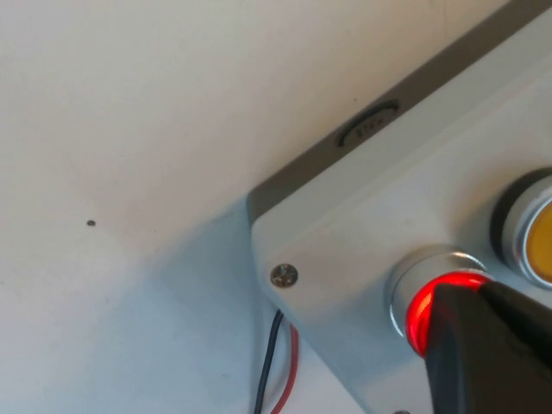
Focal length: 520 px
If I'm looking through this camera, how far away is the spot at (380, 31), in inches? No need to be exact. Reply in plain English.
The spot at (380, 31) is at a depth of 7 in.

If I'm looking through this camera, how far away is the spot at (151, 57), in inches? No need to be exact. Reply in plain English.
The spot at (151, 57) is at a depth of 7 in.

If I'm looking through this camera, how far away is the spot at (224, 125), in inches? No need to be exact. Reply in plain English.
The spot at (224, 125) is at a depth of 7 in.

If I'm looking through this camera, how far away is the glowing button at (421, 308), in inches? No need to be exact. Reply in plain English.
The glowing button at (421, 308) is at a depth of 5 in.

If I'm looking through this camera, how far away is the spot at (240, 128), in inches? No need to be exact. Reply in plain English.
The spot at (240, 128) is at a depth of 7 in.

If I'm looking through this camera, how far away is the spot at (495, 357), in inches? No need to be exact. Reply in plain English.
The spot at (495, 357) is at a depth of 3 in.

